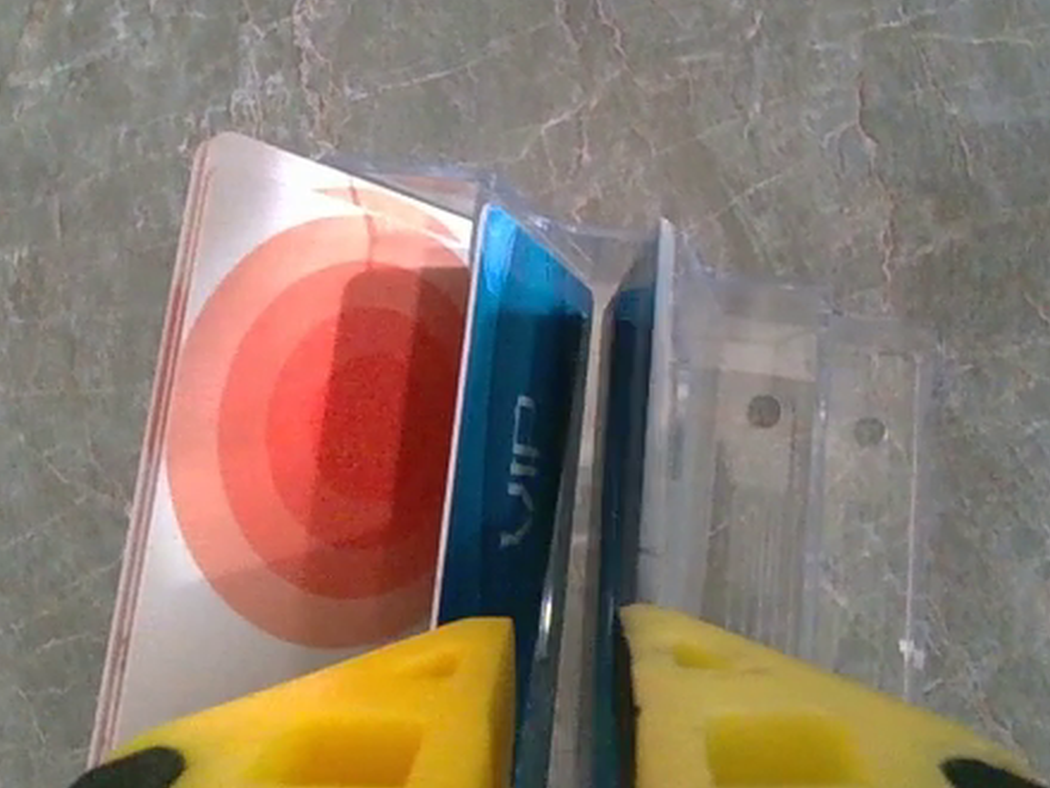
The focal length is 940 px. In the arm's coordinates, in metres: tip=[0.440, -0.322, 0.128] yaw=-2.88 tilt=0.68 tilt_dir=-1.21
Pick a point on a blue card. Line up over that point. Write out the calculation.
Blue card: pixel (519, 452)
Going straight down, the gripper lands at: (604, 591)
Error right in the picture ≈ -0.007 m
Error up in the picture ≈ 0.023 m
Picture right, in the arm's axes = (cos(yaw), sin(yaw)) = (cos(-2.88), sin(-2.88)) = (-0.966, -0.259)
Picture up, in the arm's axes = (-sin(yaw), cos(yaw)) = (0.259, -0.966)
Move = error right × picture right + error up × picture up = -0.007 × (-0.966, -0.259) + 0.023 × (0.259, -0.966) = (0.013, -0.020) m
Target = tip + move = (0.440, -0.322) + (0.013, -0.020) = (0.453, -0.342) m
Distance to move = √(0.013² + (-0.020)²) = 0.024 m
Lined up already (within 0.02 m)? 0.024 ≥ 0.02, so no
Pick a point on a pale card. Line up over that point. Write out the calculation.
Pale card: pixel (304, 428)
Going straight down, the gripper lands at: (604, 591)
Error right in the picture ≈ -0.031 m
Error up in the picture ≈ 0.025 m
Picture right, in the arm's axes = (cos(yaw), sin(yaw)) = (cos(-2.88), sin(-2.88)) = (-0.966, -0.259)
Picture up, in the arm's axes = (-sin(yaw), cos(yaw)) = (0.259, -0.966)
Move = error right × picture right + error up × picture up = -0.031 × (-0.966, -0.259) + 0.025 × (0.259, -0.966) = (0.036, -0.016) m
Target = tip + move = (0.440, -0.322) + (0.036, -0.016) = (0.476, -0.338) m
Distance to move = √(0.036² + (-0.016)²) = 0.039 m
Lined up already (within 0.02 m)? 0.039 ≥ 0.02, so no
